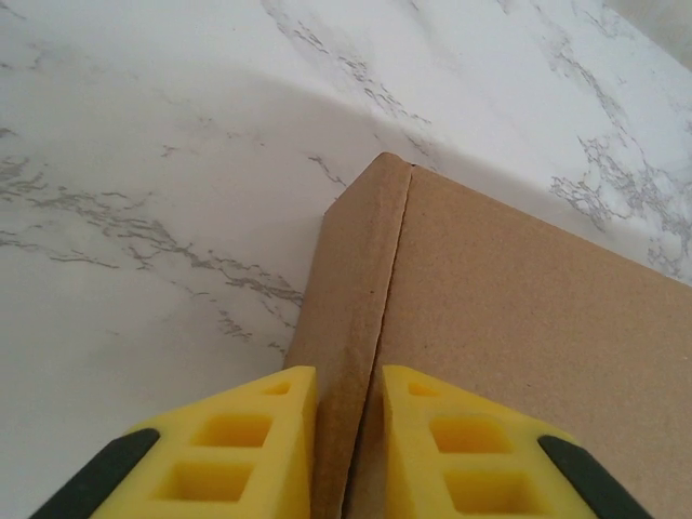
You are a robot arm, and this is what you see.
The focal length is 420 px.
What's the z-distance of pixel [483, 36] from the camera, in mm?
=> Approximately 227 mm.
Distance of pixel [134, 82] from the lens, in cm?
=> Approximately 12.4 cm.
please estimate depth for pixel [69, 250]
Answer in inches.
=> Approximately 4.3 in.
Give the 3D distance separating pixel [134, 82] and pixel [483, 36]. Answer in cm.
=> Approximately 18.5 cm.
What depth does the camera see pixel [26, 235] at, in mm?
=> Approximately 104 mm.
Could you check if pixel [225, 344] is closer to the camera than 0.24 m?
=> Yes.
